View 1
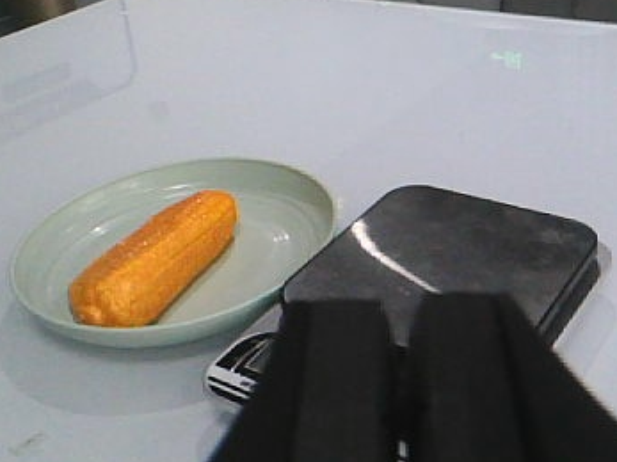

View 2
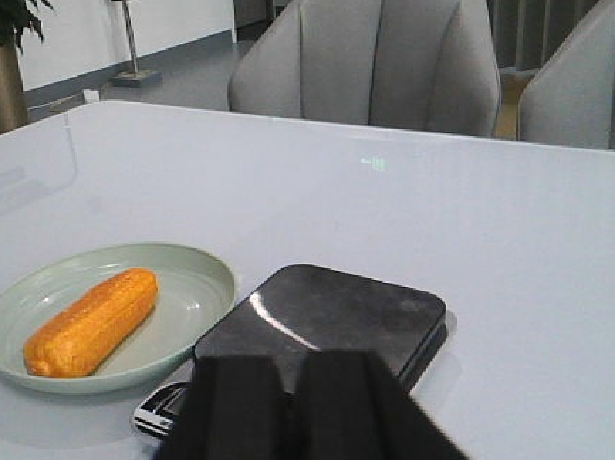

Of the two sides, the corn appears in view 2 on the left.
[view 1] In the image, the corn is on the left.
